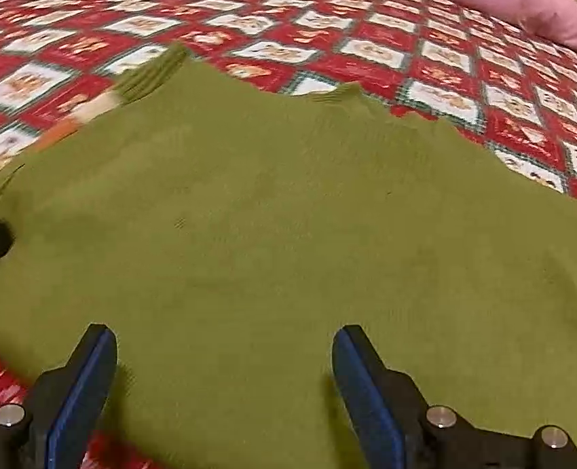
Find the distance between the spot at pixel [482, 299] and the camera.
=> 18.3 cm
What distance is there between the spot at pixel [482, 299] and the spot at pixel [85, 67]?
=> 39.3 cm
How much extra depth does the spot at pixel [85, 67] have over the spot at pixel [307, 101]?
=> 4.9 cm
